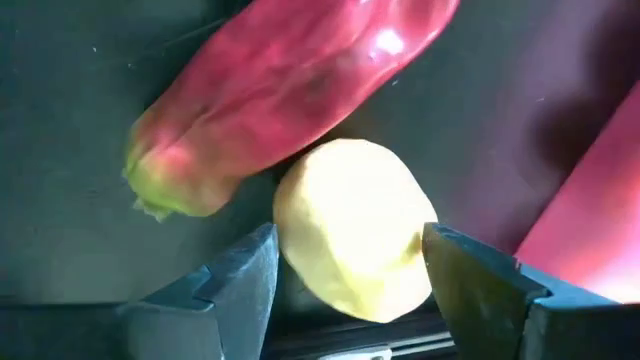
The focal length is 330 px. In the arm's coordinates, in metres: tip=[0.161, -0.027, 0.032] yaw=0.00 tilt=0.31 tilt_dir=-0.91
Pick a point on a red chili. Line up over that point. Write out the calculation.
Red chili: pixel (291, 84)
Spot straight below the gripper: (356, 236)
Error right in the image ~ -0.018 m
Error up in the image ~ 0.050 m
Image right, in the arm's axes = (cos(yaw), sin(yaw)) = (cos(0.00), sin(0.00)) = (1.000, 0.000)
Image up, in the arm's axes = (-sin(yaw), cos(yaw)) = (0.000, 1.000)
Move = error right * image right + error up * image up = -0.018 * (1.000, 0.000) + 0.050 * (0.000, 1.000) = (-0.018, 0.050) m
Target = tip + move = (0.161, -0.027) + (-0.018, 0.050) = (0.143, 0.023) m
Length of the move = sqrt((-0.018)**2 + 0.050**2) = 0.053 m
Already lined up (within 0.02 m)? 0.053 >= 0.02, so no
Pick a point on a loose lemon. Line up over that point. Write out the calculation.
Loose lemon: pixel (352, 240)
Spot straight below the gripper: (356, 236)
Error right in the image ~ -0.002 m
Error up in the image ~ 0.001 m
Image right, in the arm's axes = (cos(yaw), sin(yaw)) = (cos(0.00), sin(0.00)) = (1.000, 0.000)
Image up, in the arm's axes = (-sin(yaw), cos(yaw)) = (0.000, 1.000)
Move = error right * image right + error up * image up = -0.002 * (1.000, 0.000) + 0.001 * (0.000, 1.000) = (-0.002, 0.001) m
Target = tip + move = (0.161, -0.027) + (-0.002, 0.001) = (0.159, -0.026) m
Length of the move = sqrt((-0.002)**2 + 0.001**2) = 0.002 m
Already lined up (within 0.02 m)? 0.002 < 0.02, so yes
